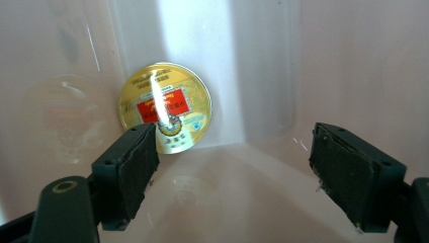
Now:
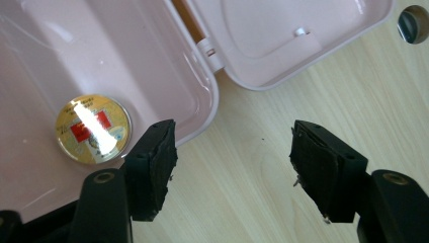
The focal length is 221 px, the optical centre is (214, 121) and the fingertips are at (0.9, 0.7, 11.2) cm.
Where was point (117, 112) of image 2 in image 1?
[199, 94]
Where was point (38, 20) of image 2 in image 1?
out of view
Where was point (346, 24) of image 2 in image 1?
out of view
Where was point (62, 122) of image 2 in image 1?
[127, 95]
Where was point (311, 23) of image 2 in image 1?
out of view
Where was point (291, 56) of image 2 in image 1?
out of view
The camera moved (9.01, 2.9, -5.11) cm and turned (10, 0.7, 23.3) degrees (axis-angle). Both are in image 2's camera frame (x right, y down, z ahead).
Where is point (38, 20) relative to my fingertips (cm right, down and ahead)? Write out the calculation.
Same point in image 1: out of view, so can't triangulate
Depth by eye ≈ 22.9 cm
Right of the camera ≈ -18.4 cm
Down from the camera ≈ -10.5 cm
Offset = (right, down, depth) - fingertips = (-18.4, -10.5, 22.9) - (0.9, 0.7, 11.2) = (-19.3, -11.2, 11.7) cm
Between the fingers? no
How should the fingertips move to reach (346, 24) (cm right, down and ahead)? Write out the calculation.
Same point in image 1: out of view, so can't triangulate
Depth by eye ≈ 18.0 cm
Right of the camera ≈ 10.9 cm
Down from the camera ≈ -8.0 cm
Offset = (right, down, depth) - fingertips = (10.9, -8.0, 18.0) - (0.9, 0.7, 11.2) = (10.0, -8.7, 6.8) cm
Between the fingers? no
